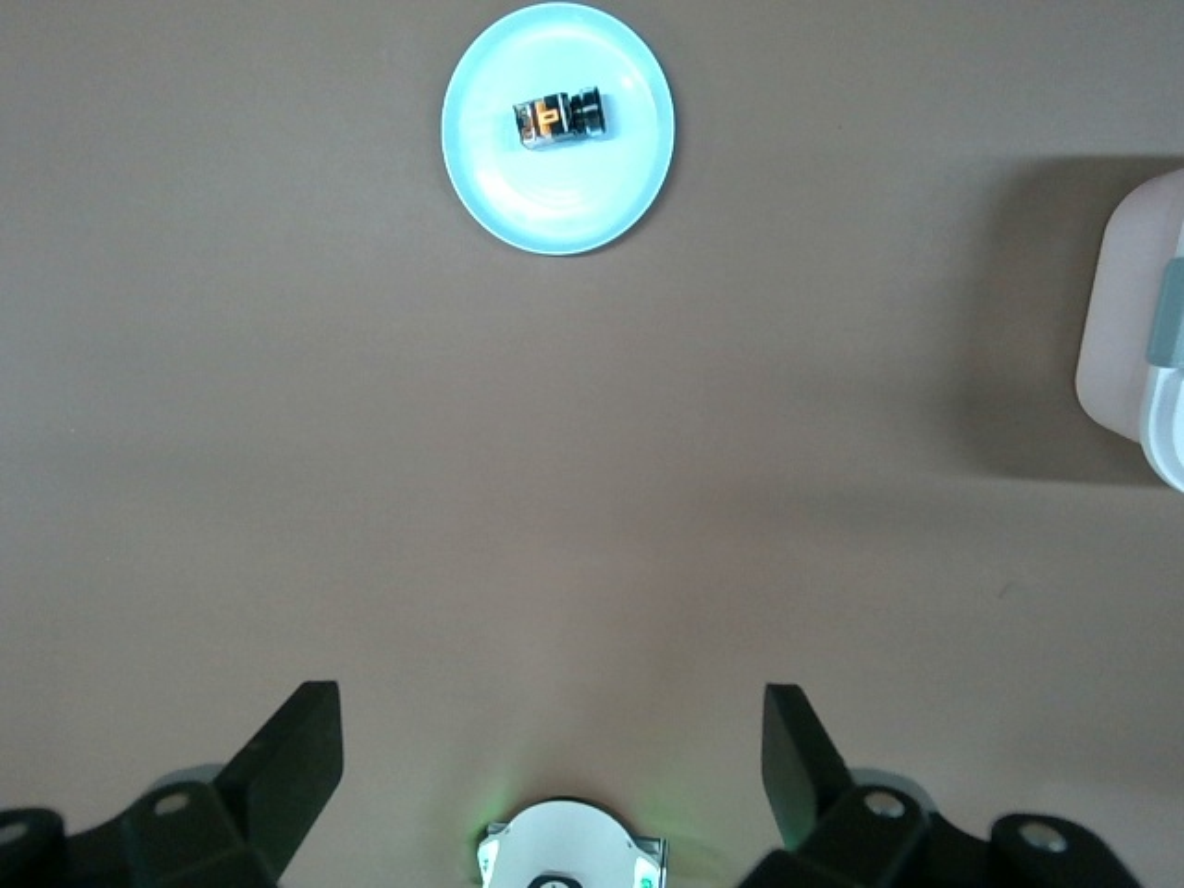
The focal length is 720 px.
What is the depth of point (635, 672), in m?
0.691
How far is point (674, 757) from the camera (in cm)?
71.0
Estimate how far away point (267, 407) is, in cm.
66.1
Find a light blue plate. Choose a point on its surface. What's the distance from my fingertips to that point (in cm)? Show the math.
Where the fingertips would meet: at (553, 722), depth ~ 16.4 cm
Light blue plate: at (561, 198), depth ~ 58.7 cm
Forward = object depth - fingertip depth = 58.7 - 16.4 = 42.3 cm
Right of the fingertips ~ -2.0 cm
Down from the fingertips ~ -27.0 cm
Distance = sqrt(forward**2 + right**2 + down**2) = sqrt(42.3**2 + (-2.0)**2 + (-27.0)**2) = 50.2 cm
